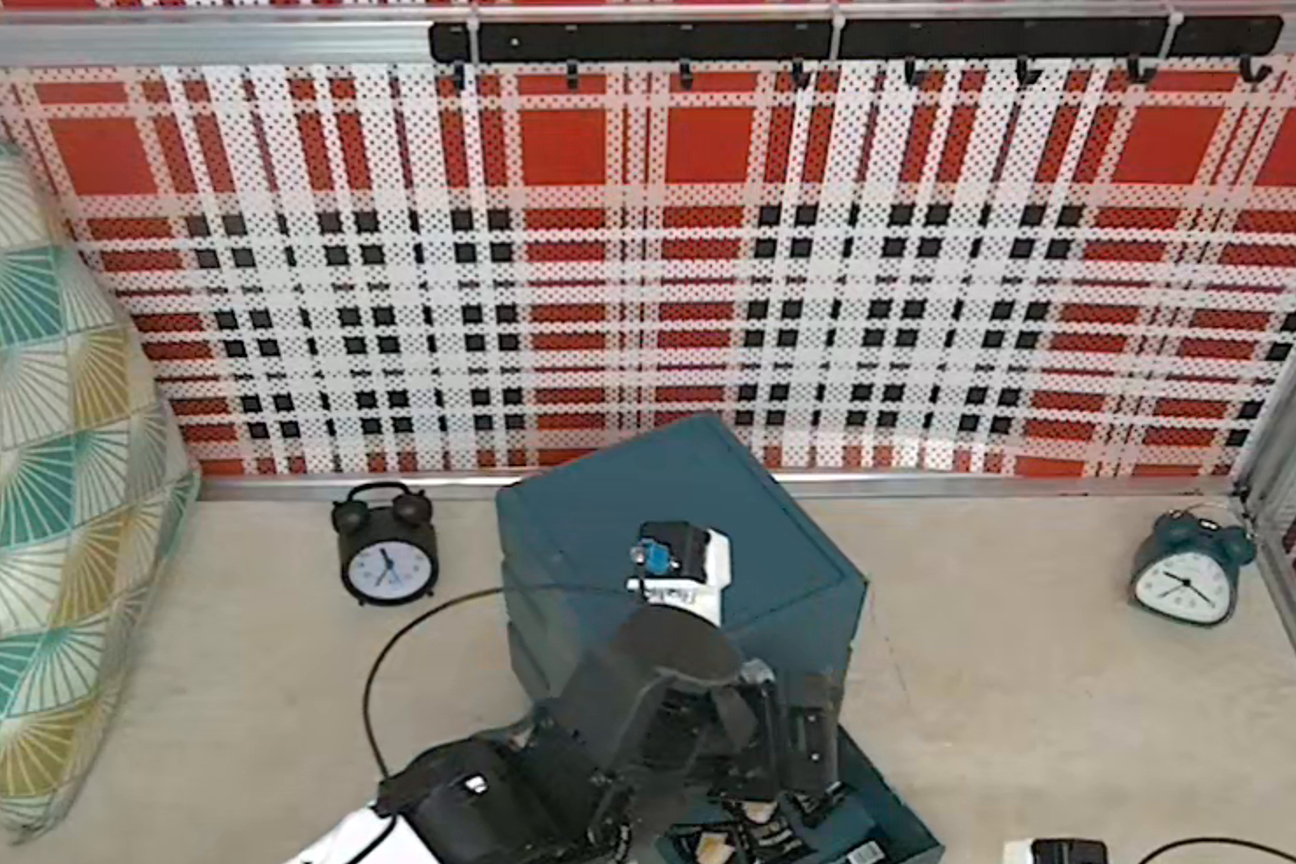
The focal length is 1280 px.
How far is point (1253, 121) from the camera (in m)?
0.999
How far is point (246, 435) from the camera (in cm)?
126.6
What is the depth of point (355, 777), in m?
1.036
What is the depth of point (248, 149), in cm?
101.5
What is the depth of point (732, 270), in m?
1.121
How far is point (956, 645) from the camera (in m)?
1.110
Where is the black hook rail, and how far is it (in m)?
(1028, 41), 0.903 m
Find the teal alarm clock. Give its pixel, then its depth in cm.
(1191, 565), 109.2 cm
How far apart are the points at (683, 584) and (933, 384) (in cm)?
67.8
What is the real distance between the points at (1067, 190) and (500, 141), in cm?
46.4
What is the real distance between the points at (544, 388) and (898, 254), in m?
0.349
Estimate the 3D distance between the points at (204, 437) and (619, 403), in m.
0.411
